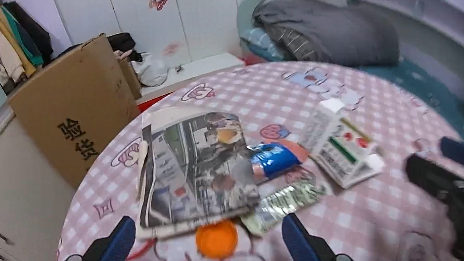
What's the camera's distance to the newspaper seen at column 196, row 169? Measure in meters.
0.164 m
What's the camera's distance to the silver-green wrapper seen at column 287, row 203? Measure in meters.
0.148 m
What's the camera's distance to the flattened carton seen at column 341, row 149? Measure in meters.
0.145 m
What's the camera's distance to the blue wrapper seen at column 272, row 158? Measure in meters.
0.165 m
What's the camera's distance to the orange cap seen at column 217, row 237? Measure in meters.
0.141 m
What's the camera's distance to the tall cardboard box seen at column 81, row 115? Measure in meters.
0.677 m
